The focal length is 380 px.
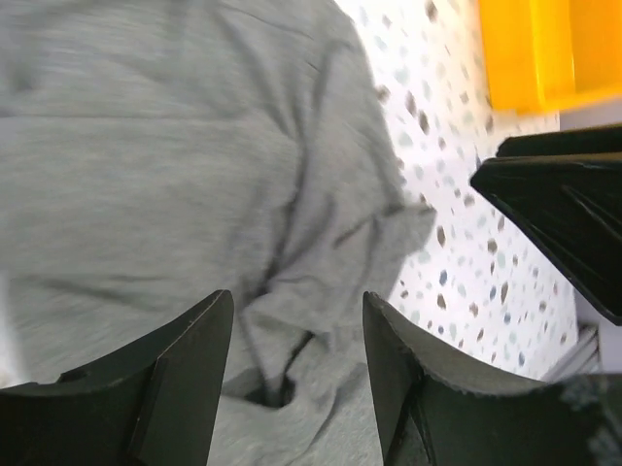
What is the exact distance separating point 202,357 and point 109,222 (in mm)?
146

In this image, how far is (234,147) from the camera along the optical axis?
252 millimetres

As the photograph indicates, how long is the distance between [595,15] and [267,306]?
0.60 metres

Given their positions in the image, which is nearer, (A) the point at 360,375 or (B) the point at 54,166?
(B) the point at 54,166

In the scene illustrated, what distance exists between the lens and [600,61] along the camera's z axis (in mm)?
522

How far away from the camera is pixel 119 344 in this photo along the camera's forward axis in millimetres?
223

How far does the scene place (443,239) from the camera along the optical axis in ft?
1.33

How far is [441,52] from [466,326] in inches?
11.89

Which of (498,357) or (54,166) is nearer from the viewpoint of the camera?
(54,166)

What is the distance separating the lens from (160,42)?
23.2 cm

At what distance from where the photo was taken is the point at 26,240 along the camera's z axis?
0.604ft

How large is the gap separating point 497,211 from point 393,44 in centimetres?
23.7

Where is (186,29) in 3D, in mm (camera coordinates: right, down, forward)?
(-83, -131, 238)

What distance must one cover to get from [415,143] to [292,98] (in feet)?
0.50

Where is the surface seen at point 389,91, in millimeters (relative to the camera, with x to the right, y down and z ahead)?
(67, -135, 353)

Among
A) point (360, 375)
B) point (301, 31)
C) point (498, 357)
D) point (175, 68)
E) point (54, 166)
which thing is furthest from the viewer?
point (498, 357)

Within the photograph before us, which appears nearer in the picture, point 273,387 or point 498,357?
point 273,387

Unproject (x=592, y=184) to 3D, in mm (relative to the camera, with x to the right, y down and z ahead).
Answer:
(104, -19, 142)

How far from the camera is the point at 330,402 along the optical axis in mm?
288

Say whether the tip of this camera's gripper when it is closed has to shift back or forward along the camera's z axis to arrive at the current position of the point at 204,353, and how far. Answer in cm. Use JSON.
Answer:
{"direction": "back", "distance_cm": 4.0}

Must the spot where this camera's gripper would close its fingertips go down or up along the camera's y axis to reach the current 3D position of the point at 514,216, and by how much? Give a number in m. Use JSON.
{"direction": "up", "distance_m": 0.033}

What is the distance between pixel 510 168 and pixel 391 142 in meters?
0.20

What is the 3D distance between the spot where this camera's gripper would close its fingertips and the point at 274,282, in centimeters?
11.9

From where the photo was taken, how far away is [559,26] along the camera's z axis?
52.0 centimetres

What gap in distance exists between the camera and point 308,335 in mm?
278

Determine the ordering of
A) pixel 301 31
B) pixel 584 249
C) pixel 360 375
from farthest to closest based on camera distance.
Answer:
pixel 360 375
pixel 301 31
pixel 584 249

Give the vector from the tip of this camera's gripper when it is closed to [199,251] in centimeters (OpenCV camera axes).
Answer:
(-6.8, -1.4, 9.8)
